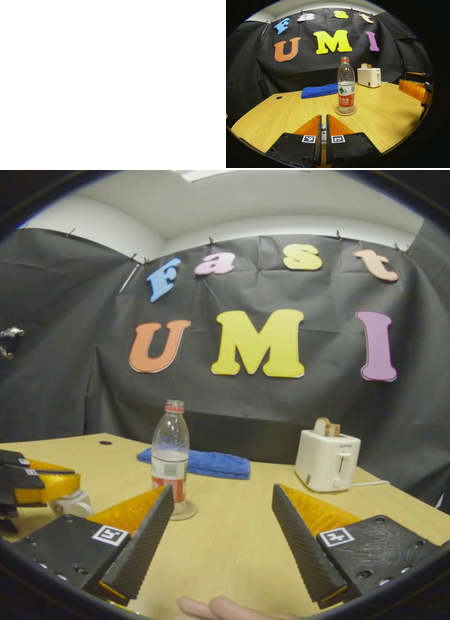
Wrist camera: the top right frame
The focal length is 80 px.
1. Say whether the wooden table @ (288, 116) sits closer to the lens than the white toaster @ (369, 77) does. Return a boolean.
True
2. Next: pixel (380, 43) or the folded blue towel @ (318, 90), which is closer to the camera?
That's the folded blue towel @ (318, 90).
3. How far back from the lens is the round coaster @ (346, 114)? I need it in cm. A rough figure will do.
It's roughly 25 centimeters from the lens.
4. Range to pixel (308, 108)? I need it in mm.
The camera is 302 millimeters from pixel (308, 108).
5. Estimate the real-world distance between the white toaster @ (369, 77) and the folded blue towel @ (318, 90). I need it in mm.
Around 374 millimeters.
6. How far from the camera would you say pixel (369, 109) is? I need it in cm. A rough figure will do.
27 centimeters or so.
